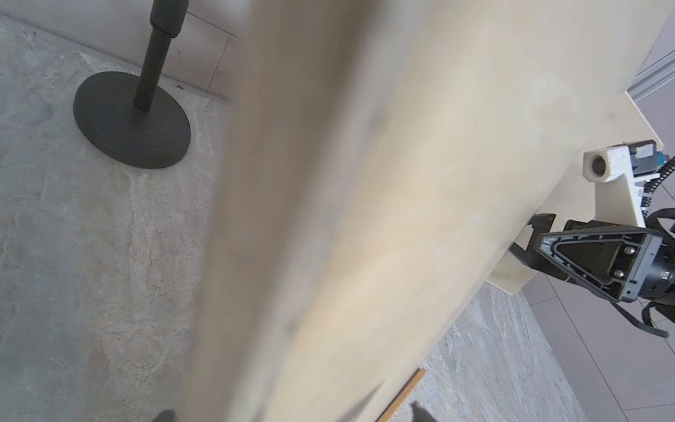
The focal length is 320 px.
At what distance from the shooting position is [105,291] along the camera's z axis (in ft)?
0.755

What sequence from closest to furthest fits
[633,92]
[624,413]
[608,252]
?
[608,252]
[624,413]
[633,92]

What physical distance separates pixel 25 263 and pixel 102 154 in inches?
4.70

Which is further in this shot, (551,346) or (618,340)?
(551,346)

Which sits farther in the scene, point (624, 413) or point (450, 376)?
point (624, 413)

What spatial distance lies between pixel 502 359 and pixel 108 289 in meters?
0.608

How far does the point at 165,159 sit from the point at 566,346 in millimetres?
897

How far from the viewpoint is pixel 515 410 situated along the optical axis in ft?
1.728

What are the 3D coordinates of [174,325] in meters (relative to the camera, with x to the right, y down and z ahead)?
(-0.139, 0.092, 0.252)

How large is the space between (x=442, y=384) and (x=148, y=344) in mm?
378

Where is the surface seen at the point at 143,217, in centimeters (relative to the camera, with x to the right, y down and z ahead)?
(-18.4, 0.6, 28.2)

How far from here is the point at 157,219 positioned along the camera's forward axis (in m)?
0.291

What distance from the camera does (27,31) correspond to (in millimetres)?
299

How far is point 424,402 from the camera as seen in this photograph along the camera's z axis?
1.317ft

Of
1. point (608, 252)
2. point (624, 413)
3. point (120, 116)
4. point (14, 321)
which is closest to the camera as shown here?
point (14, 321)

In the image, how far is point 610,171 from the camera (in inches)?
14.29

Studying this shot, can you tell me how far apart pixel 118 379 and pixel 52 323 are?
0.059 meters

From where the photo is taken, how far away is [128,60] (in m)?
0.387

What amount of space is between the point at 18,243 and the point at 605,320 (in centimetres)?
98.2

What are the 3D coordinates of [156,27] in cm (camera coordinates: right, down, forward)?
(-15.3, -14.4, 26.3)

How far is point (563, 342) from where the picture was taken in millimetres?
785

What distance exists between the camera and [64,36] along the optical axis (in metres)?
0.342

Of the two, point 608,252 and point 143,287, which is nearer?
point 143,287
